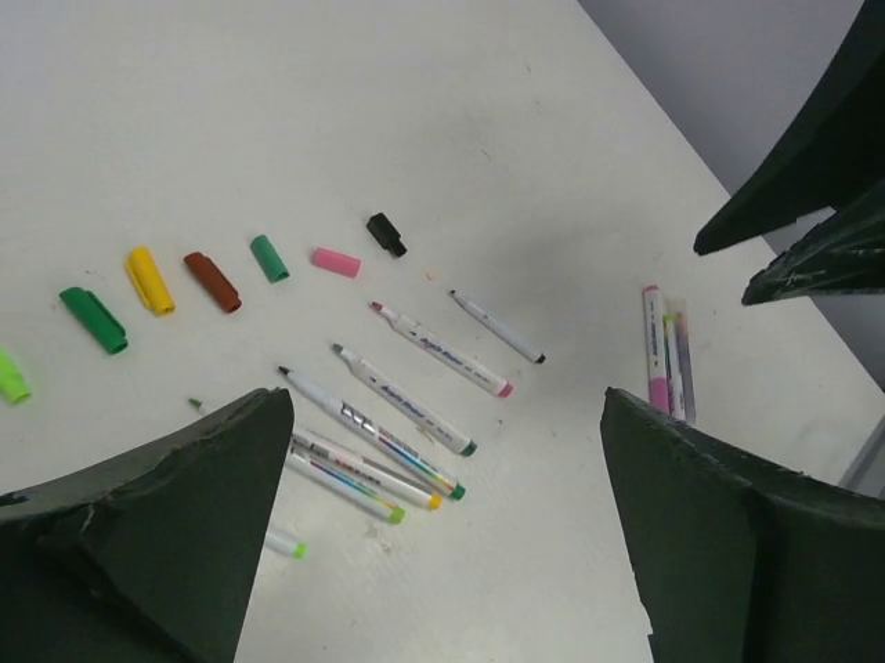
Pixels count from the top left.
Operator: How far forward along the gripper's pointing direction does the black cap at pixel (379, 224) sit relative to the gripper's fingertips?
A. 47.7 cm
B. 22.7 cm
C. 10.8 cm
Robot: B. 22.7 cm
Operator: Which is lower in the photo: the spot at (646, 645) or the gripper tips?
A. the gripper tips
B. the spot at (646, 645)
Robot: B. the spot at (646, 645)
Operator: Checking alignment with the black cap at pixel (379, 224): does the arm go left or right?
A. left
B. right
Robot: A. left
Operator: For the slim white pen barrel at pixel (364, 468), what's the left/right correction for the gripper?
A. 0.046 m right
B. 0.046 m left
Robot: B. 0.046 m left
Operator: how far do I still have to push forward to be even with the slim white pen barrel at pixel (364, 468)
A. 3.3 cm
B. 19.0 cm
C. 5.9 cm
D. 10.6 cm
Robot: C. 5.9 cm
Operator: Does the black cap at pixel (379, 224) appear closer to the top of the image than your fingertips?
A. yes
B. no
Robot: A. yes
